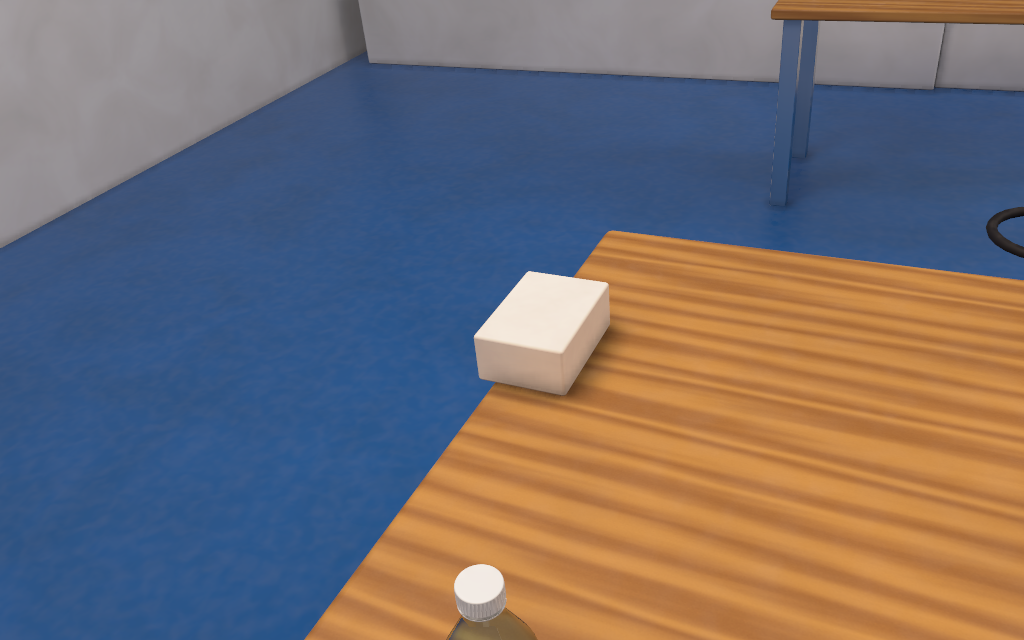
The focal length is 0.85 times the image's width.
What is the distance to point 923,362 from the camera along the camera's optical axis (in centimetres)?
124.3

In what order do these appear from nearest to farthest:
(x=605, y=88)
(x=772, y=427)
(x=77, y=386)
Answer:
(x=772, y=427) < (x=77, y=386) < (x=605, y=88)

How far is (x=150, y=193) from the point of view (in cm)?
399.1

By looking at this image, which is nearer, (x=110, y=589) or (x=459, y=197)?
(x=110, y=589)

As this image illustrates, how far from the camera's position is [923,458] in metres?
1.081

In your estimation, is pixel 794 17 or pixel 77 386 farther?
pixel 794 17

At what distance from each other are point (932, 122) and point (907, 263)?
1.339m

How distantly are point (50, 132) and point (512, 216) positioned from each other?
2054 mm

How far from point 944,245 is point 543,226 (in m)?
1.414

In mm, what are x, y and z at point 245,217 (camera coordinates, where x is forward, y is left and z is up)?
(3674, 1125, 433)

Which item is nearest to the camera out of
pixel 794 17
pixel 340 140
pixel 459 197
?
pixel 794 17

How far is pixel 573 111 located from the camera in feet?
14.502

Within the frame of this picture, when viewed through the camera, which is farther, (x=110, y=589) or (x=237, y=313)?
(x=237, y=313)

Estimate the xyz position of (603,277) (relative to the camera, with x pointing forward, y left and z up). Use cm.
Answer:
(152.4, -16.0, 7.4)

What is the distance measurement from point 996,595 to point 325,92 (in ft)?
15.527

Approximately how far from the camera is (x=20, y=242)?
12.007 feet

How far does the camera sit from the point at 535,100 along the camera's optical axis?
4615 mm

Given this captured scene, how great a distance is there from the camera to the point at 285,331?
287.5 cm

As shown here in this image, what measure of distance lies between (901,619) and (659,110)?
370.4 centimetres

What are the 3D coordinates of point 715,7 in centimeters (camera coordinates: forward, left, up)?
(443.7, -103.8, 159.4)

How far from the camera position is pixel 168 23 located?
4238 millimetres

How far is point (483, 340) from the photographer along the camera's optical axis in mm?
1253

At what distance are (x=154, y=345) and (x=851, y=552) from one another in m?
2.468
